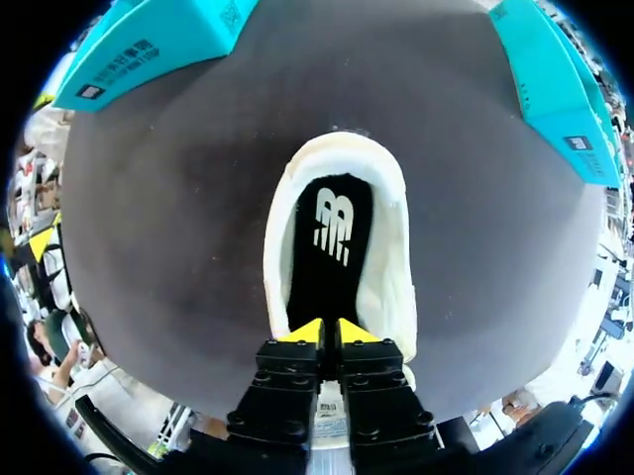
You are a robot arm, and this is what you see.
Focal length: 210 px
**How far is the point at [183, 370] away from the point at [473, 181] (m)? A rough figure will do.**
0.52

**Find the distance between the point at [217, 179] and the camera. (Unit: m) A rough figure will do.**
0.18

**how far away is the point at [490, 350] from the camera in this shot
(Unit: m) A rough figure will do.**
0.26

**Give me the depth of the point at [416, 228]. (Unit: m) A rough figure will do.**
0.20

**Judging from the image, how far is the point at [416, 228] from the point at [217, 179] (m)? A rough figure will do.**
0.21

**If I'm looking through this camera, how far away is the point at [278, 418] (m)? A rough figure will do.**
0.05

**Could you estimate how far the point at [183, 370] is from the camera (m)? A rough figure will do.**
0.25

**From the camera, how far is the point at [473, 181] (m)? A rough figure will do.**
0.19

